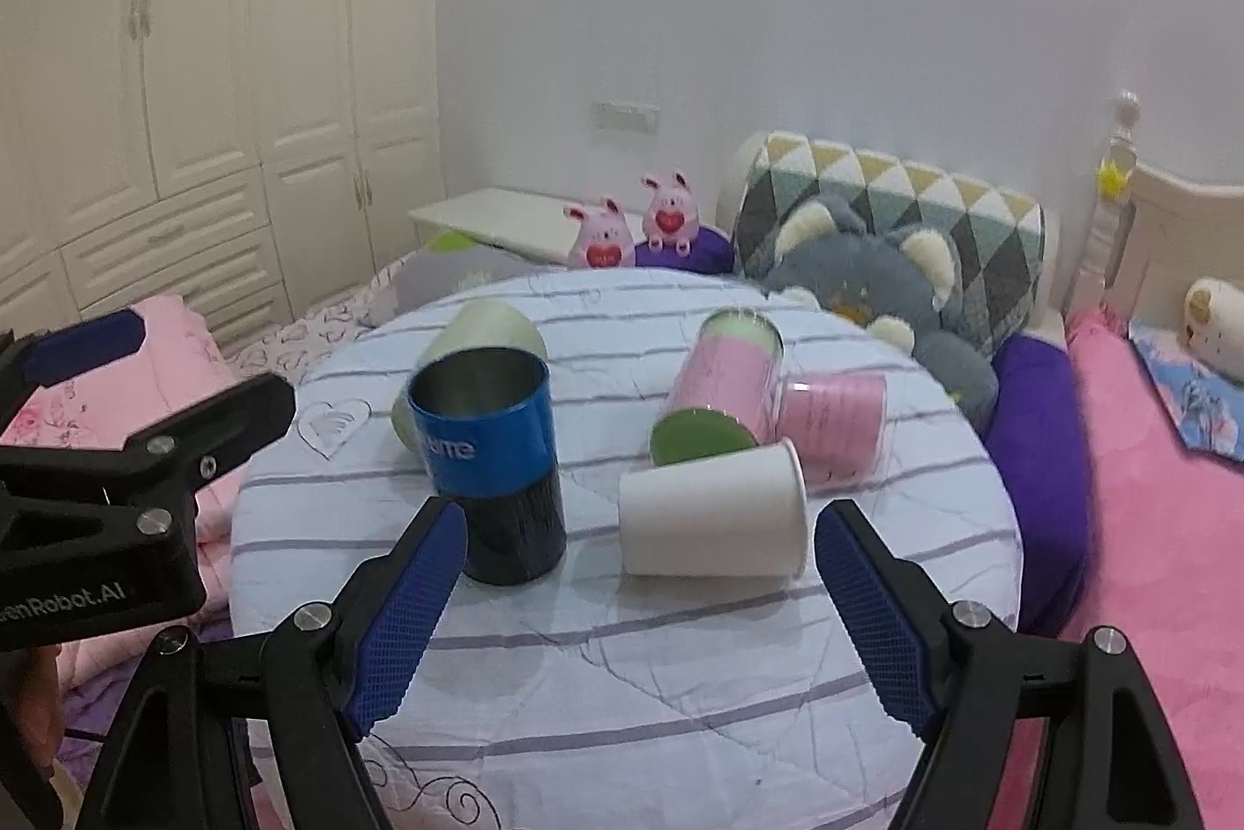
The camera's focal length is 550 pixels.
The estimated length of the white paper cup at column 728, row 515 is 3.4 inches.
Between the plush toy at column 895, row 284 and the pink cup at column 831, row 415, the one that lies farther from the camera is the plush toy.
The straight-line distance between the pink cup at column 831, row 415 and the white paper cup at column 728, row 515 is 4.7 inches.
